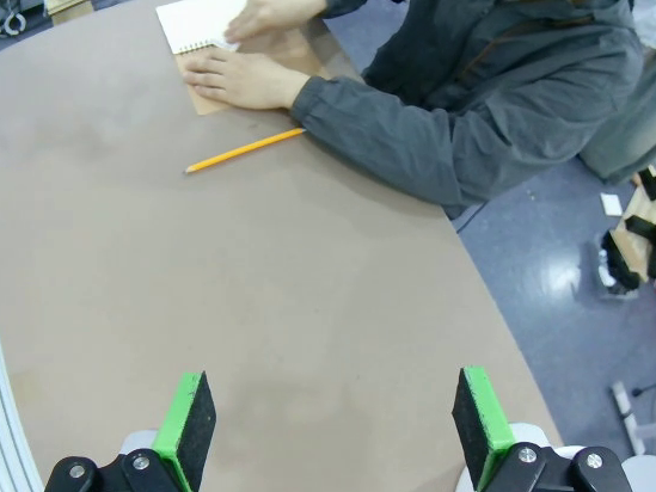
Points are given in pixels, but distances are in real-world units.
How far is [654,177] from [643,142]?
0.545 meters

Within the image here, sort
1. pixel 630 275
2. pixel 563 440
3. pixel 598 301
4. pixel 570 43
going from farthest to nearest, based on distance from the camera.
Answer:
pixel 598 301 → pixel 630 275 → pixel 563 440 → pixel 570 43

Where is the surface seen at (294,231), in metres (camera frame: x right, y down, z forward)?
(-0.040, -0.018, 0.522)

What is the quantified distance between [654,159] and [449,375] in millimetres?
1820

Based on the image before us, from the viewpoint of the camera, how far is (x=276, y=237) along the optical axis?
1.691 feet

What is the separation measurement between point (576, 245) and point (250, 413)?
174.4 centimetres

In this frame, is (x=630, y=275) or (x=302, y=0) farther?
(x=630, y=275)

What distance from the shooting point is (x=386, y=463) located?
43.2 centimetres

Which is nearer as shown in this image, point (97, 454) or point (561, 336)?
point (97, 454)

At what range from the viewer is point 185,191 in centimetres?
52.0

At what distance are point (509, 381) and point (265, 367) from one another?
298 millimetres

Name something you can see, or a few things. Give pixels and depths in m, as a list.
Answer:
- paper (203, 16): 0.644 m

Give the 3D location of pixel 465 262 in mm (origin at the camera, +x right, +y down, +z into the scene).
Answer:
(178, 20, 544)

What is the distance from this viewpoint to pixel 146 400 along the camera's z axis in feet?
1.371

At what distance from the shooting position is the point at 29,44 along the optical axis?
57.8cm

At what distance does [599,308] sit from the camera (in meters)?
1.607

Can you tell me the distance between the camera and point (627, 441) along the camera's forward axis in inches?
54.79

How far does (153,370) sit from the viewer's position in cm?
43.2
